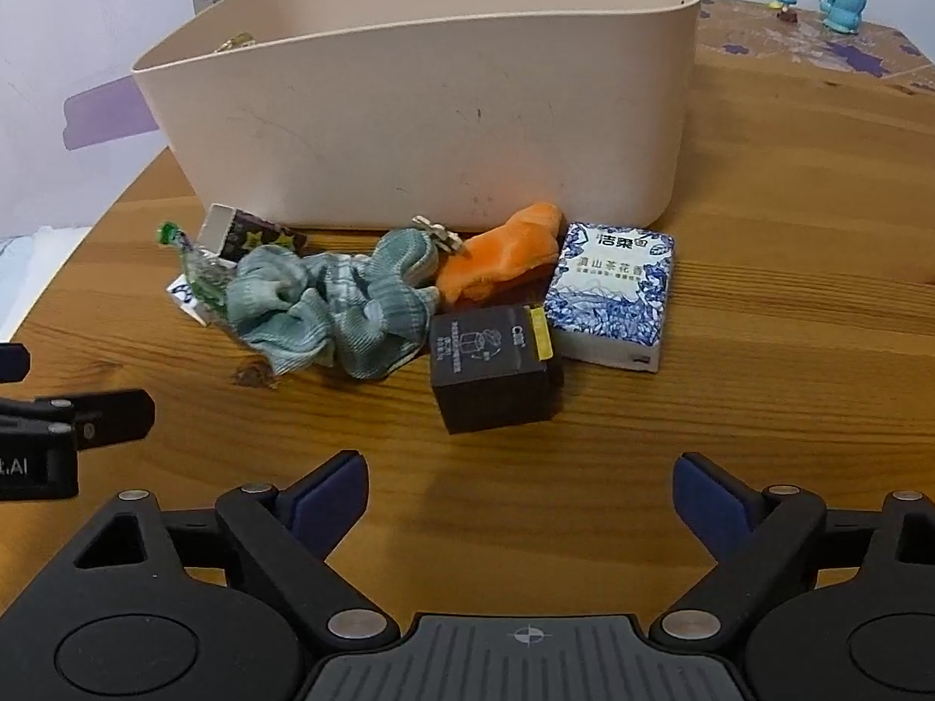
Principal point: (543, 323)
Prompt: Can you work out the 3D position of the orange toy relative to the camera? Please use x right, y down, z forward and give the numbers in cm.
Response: [-0.4, -3.1, 22.1]

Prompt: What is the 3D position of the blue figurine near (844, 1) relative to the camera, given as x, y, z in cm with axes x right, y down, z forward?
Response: [32.4, -33.9, 44.5]

